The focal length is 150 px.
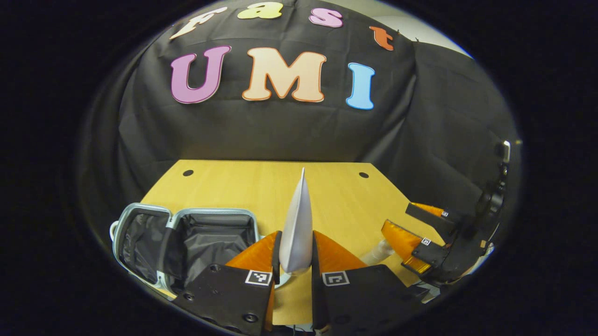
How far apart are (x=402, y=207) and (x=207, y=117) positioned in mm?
932

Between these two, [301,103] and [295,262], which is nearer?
[295,262]

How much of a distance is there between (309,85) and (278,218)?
58.8 cm

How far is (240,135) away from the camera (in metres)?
0.610

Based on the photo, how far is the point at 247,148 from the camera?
659 mm

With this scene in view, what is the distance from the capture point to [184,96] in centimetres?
42.2

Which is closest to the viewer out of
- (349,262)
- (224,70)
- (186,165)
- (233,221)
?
(349,262)

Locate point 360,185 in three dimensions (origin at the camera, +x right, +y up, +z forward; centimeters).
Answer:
(27.3, -7.0, 60.9)

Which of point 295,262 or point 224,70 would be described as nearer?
point 295,262

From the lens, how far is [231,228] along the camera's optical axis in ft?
1.074

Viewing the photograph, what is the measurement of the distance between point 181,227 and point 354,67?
3.095ft

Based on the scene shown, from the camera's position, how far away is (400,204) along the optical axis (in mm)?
508

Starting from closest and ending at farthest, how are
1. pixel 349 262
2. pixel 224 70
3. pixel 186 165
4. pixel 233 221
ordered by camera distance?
pixel 349 262
pixel 233 221
pixel 224 70
pixel 186 165

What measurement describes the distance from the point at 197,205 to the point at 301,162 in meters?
0.520

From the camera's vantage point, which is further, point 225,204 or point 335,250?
point 225,204

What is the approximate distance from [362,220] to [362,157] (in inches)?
19.92

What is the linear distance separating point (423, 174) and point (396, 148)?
27.3 centimetres

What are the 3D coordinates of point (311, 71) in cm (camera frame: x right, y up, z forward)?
(5.5, 47.4, 49.3)

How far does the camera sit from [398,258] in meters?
0.282

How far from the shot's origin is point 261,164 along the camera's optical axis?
68.7cm

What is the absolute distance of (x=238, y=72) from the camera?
432mm

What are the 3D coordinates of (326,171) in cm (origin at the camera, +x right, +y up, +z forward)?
(13.4, 0.1, 69.2)

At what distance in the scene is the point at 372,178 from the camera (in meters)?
0.677
